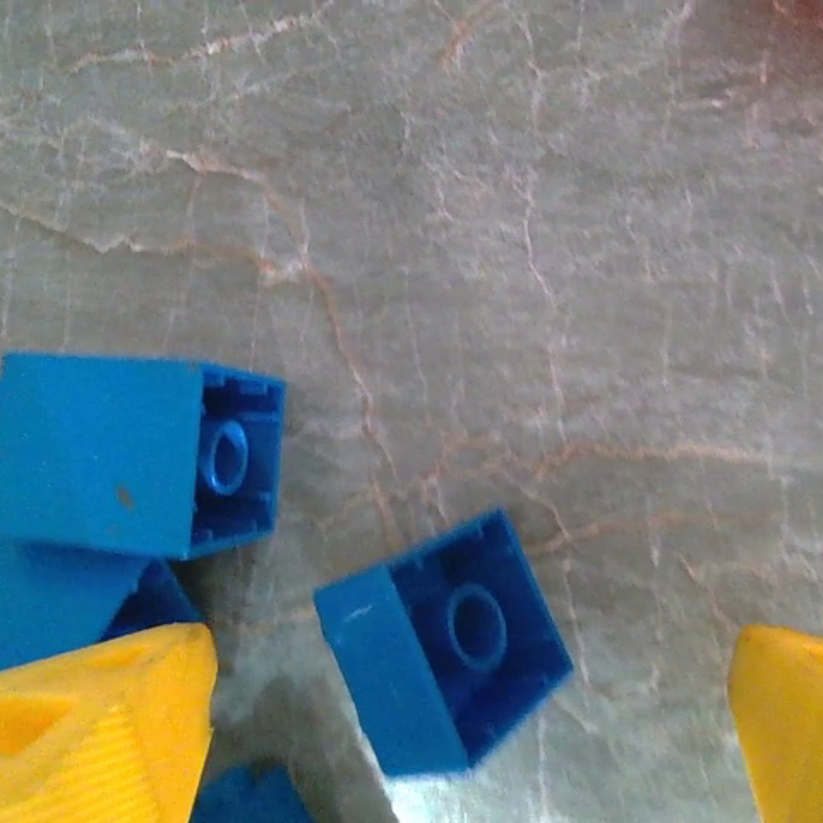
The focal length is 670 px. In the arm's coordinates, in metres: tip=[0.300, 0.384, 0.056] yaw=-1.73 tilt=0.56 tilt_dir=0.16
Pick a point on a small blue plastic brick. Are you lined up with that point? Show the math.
Small blue plastic brick: at (443, 638)
Spot straight below the gripper: (494, 628)
Offset right in the image ~ -0.006 m
Offset up in the image ~ 0.001 m
Image right, in the arm's axes = (cos(yaw), sin(yaw)) = (cos(-1.73), sin(-1.73)) = (-0.159, -0.987)
Image up, in the arm's axes = (-sin(yaw), cos(yaw)) = (0.987, -0.159)
Move = offset right * image right + offset up * image up = -0.006 * (-0.159, -0.987) + 0.001 * (0.987, -0.159) = (0.002, 0.006) m
Target = tip + move = (0.300, 0.384) + (0.002, 0.006) = (0.302, 0.390) m
Length of the move = sqrt(0.002**2 + 0.006**2) = 0.006 m
Lined up (within 0.02 m)? 0.006 < 0.02, so yes
